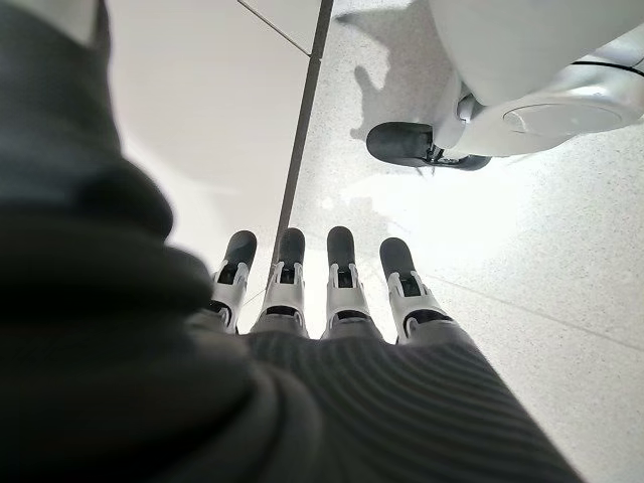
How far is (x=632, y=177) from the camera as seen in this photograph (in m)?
0.364

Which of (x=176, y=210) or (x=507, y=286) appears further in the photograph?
(x=507, y=286)

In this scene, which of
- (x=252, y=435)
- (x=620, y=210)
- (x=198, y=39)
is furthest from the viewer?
(x=620, y=210)

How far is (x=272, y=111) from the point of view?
1.223 ft

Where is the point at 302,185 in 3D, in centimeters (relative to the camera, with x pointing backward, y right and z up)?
(-53.3, 1.3, 10.5)

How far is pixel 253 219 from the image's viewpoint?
41.6cm

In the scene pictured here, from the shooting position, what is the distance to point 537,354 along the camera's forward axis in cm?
45.2

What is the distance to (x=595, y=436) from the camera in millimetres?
441

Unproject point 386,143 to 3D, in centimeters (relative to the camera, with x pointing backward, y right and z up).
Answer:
(-44.3, 13.6, 14.9)

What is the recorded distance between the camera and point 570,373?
0.439 metres

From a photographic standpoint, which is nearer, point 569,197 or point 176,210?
point 176,210

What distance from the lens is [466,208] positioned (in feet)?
1.470

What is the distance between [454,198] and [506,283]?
5.87 inches

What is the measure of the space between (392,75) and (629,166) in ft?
1.067

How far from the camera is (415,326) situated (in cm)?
8.8

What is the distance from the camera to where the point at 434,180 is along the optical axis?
45.6cm

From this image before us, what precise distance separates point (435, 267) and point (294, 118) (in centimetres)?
32.0

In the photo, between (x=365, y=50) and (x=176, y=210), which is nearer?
(x=176, y=210)

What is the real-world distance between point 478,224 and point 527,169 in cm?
9.4

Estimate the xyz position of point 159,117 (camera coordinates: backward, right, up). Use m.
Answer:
(-0.241, -0.109, 0.102)

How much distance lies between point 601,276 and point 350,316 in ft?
1.641

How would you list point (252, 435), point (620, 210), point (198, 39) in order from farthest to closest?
1. point (620, 210)
2. point (198, 39)
3. point (252, 435)

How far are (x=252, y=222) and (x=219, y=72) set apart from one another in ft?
0.618
